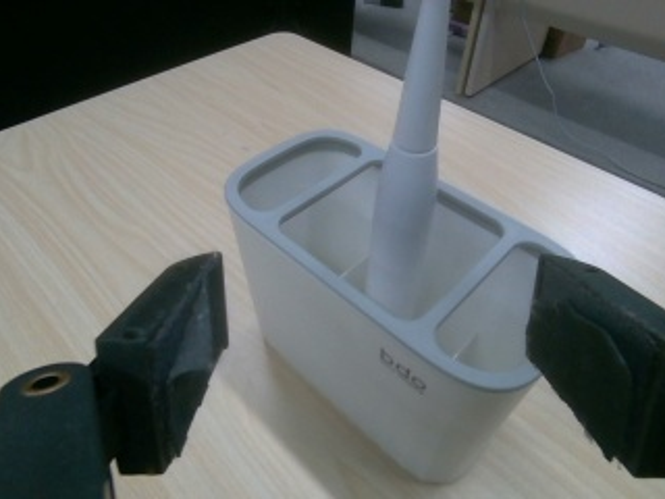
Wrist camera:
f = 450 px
Check whether the distance from the camera to the spot at pixel (433, 394) is below 9.9 centimetres. (yes/no)
=> no
what is distance of the spot at pixel (321, 132) to the camera
Give it in centimetres.
=> roughly 22.7 centimetres
which is deeper the spot at pixel (352, 244) or the spot at pixel (472, 404)
=> the spot at pixel (352, 244)
